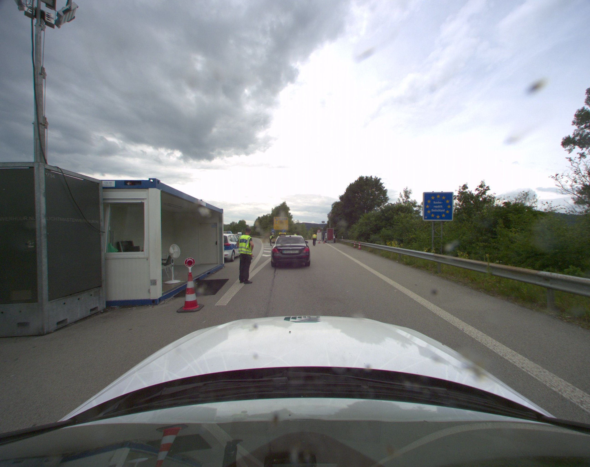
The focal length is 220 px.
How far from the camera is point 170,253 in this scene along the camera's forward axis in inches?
252

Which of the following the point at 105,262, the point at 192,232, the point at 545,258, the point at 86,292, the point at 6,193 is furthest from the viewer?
the point at 192,232

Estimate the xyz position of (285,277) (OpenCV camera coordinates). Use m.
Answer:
(-0.49, 1.57, 7.76)

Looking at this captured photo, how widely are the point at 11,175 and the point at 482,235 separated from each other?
16077 mm

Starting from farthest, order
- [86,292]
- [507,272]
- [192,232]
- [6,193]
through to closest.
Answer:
[192,232], [507,272], [86,292], [6,193]

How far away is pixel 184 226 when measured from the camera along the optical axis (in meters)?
10.7

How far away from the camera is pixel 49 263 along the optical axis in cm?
358

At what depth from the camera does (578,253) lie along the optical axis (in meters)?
7.05

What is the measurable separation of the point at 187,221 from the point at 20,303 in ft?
24.4

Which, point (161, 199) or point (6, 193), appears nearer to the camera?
point (6, 193)

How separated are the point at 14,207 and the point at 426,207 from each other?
1393 cm

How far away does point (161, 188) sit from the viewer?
5157mm

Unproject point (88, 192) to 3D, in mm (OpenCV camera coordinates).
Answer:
(-4153, -769, 4347)

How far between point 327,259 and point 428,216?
19.3 feet

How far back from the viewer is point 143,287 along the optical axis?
4.95m

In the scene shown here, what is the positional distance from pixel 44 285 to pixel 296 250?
23.9 feet

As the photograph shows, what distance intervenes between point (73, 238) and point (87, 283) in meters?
0.92

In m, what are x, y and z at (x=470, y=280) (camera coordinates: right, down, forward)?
(5.28, 1.46, 6.79)

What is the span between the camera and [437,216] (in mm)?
11601

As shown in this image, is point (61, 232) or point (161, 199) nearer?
point (61, 232)

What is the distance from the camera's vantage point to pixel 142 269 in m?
4.98

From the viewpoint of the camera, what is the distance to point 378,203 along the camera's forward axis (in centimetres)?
3846

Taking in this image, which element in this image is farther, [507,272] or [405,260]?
[405,260]
